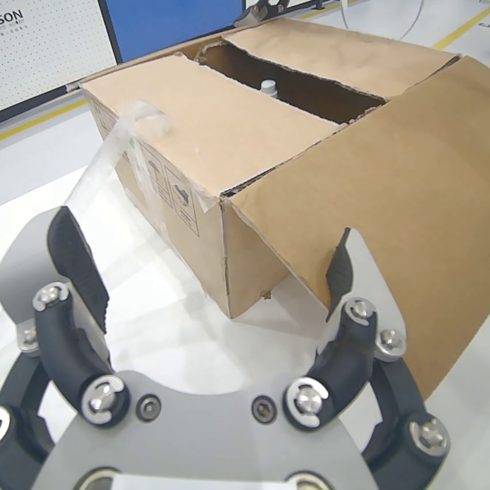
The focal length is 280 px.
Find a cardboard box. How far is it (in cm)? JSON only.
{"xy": [417, 148], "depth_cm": 17.2}
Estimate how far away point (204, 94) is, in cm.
24.0
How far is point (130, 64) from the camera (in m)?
0.30
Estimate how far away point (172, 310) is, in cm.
27.9
